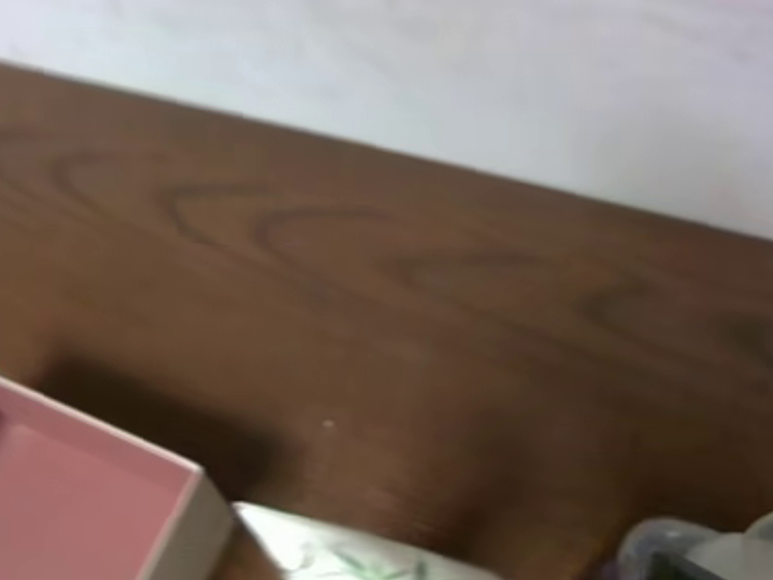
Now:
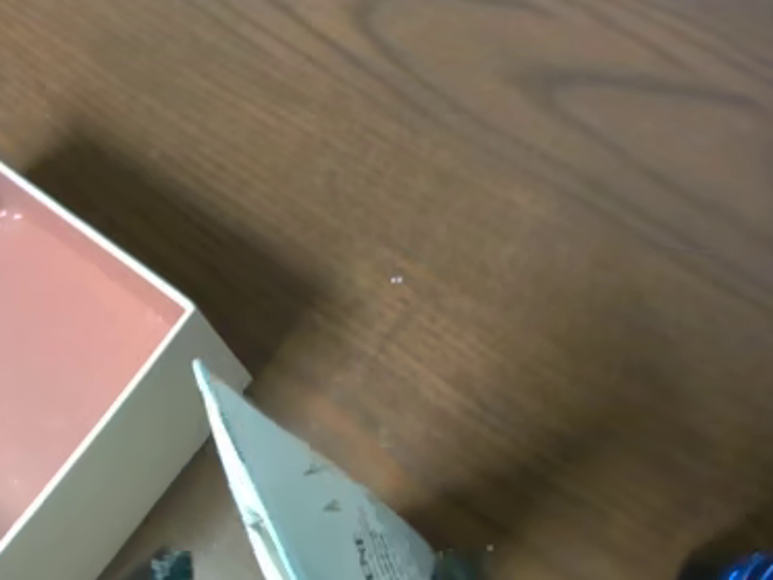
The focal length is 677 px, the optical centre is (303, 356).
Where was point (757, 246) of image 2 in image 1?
[566, 352]
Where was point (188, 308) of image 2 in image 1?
[194, 469]
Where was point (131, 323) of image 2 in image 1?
[141, 493]
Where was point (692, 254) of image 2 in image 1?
[526, 366]
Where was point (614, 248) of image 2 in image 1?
[473, 372]
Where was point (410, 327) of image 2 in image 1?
[345, 455]
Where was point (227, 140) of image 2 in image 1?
[181, 343]
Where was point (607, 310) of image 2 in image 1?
[479, 416]
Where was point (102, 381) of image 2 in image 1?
[119, 545]
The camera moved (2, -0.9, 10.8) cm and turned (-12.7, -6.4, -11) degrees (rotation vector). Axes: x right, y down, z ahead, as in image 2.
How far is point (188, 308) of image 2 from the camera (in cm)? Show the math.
Same point in image 1: (194, 469)
Lens distortion: small
With the camera's turn undone = (194, 469) rotated by (12.7, 6.4, 11) degrees = (266, 303)
Disparity in x = 266 - 188 = 78 px
Pixels from centre = 266 - 303 = -37 px
Depth = (focal length · move right - pixels from centre · move ahead) / disparity = (677 · 2 - (-37) · 10.8) / 78 = (1354 - (-399.6)) / 78 = 1753.6 / 78 = 22.5 cm
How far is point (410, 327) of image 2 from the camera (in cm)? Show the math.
Same point in image 1: (345, 455)
Lens distortion: small
With the camera's turn undone = (345, 455) rotated by (12.7, 6.4, 11) degrees = (415, 319)
Disparity in y = 319 - 327 = -8 px, too small to triangulate
Depth by eye ≈ 30.8 cm
